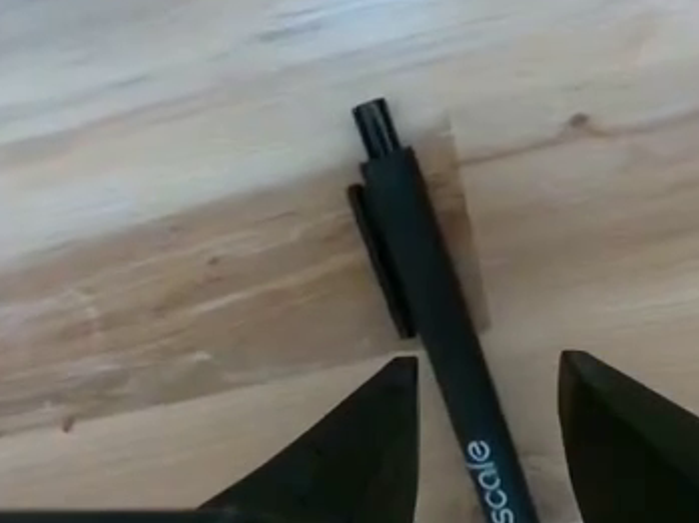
How far does the black pen at [431, 283] sit from the gripper fingertips?
A. 20 mm
B. 10 mm

A

